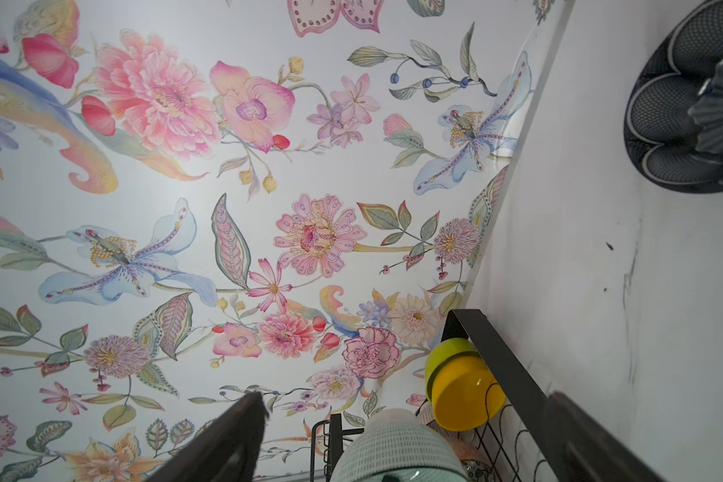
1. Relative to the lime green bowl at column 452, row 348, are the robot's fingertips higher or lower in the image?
Lower.
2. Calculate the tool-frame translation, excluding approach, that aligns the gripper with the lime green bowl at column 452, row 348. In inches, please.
Right: 3.2 inches and down: 9.2 inches.
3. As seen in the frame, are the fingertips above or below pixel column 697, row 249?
Below.
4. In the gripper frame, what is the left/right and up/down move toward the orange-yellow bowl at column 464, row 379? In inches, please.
Right: 3.6 inches and down: 9.5 inches.
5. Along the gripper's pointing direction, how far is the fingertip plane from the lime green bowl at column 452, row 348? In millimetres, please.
~258 millimetres.
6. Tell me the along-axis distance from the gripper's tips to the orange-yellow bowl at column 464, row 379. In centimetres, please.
~21.2 centimetres.
